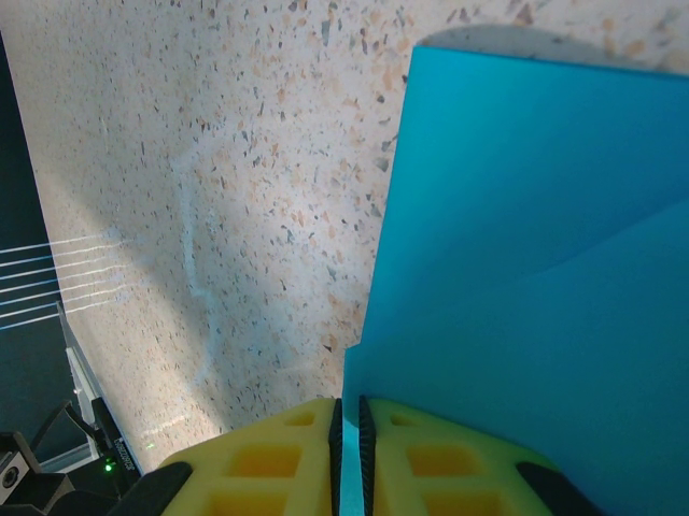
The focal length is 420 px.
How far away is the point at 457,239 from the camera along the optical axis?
0.211 feet

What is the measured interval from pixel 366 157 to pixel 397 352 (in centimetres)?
3.7

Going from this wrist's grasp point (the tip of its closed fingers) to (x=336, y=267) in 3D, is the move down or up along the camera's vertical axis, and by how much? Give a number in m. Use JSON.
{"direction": "up", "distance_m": 0.034}

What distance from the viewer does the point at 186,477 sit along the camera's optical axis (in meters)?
0.059

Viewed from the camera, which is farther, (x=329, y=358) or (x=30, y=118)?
(x=30, y=118)

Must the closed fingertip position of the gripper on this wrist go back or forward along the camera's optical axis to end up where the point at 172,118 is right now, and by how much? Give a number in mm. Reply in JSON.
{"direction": "forward", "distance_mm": 53}

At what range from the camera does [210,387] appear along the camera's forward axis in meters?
0.180

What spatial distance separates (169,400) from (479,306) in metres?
0.224

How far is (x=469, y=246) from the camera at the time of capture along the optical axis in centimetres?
6.3

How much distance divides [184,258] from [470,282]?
133mm

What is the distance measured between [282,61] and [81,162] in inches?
9.59

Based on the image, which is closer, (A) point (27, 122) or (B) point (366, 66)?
(B) point (366, 66)

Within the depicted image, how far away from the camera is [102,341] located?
0.371 meters

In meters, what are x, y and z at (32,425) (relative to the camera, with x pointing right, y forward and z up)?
(-0.493, 0.657, -0.257)

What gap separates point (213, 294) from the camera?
15.4 centimetres

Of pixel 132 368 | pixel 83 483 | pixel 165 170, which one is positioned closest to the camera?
pixel 165 170

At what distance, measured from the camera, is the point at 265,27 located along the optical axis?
95 millimetres

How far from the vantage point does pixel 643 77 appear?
0.044m

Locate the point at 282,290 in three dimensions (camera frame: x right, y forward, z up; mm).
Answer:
(-17, 115, -8)

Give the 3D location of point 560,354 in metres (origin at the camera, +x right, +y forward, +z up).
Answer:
(0.029, 0.057, -0.012)

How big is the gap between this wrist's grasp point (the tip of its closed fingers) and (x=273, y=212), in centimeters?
5.4

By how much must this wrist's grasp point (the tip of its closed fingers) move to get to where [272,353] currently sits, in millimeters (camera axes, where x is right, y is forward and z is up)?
(-24, 35, 7)

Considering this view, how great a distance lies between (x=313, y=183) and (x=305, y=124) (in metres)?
0.013

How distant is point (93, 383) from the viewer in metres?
0.488

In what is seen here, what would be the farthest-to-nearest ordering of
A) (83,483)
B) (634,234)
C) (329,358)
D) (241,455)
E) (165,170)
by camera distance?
(83,483) → (165,170) → (329,358) → (241,455) → (634,234)

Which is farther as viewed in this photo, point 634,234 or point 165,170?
point 165,170

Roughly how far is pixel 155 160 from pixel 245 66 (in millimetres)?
82
